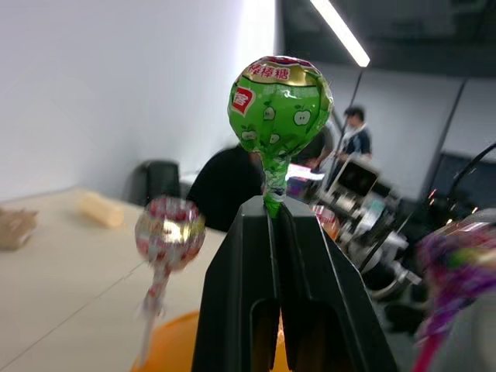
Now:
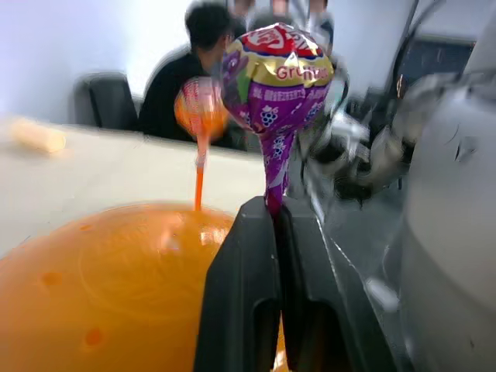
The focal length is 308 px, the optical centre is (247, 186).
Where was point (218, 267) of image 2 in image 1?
on the gripper
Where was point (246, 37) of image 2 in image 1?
moved
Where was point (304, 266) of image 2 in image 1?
on the gripper
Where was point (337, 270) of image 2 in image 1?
on the gripper
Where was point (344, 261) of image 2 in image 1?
on the gripper
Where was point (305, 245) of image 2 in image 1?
on the gripper
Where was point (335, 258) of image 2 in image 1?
on the gripper
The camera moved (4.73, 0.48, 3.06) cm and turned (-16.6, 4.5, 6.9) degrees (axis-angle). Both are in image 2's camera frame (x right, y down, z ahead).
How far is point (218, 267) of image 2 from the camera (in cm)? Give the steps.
Match in image 1: it moves with the camera, so can't triangulate
Depth ≈ 6.5 cm
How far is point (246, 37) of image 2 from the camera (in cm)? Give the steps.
Match in image 1: it moved, so can't triangulate
Depth ≈ 9.4 cm
